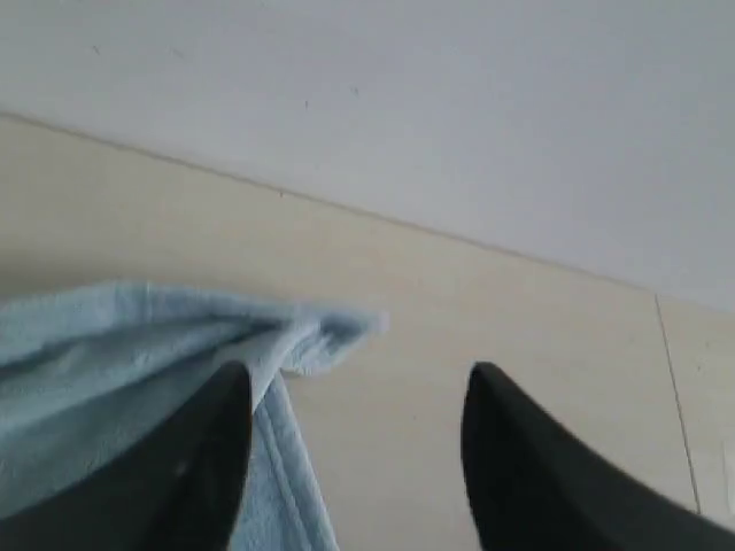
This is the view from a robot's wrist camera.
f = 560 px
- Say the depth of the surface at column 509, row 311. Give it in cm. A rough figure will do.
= 48
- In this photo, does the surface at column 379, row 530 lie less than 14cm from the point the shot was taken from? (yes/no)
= No.
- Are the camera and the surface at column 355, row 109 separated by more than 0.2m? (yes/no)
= Yes.
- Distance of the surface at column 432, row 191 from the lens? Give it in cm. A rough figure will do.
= 43
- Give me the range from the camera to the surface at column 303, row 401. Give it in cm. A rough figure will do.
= 38
